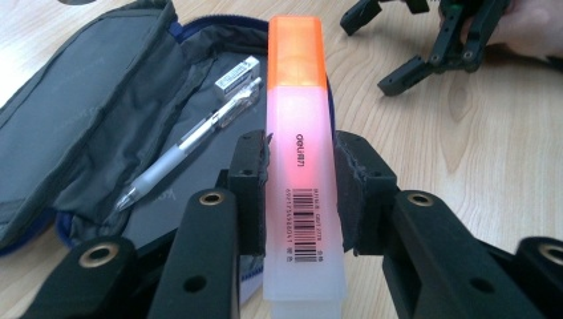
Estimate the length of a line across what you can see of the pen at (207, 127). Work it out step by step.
Actual size ≈ 13.9 cm
Edge pixels: (116, 205), (259, 84)
Apparent size = √((259 - 116)² + (205 - 84)²) = 187 px
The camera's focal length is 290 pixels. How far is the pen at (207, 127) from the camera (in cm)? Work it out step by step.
Depth = focal length · actual size / apparent size = 290 · 13.9 / 187 = 21.6 cm
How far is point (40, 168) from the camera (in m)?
0.168
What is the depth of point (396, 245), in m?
0.077
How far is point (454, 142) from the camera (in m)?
0.241
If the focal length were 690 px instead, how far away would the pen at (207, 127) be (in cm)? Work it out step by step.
Depth = focal length · actual size / apparent size = 690 · 13.9 / 187 = 51.3 cm
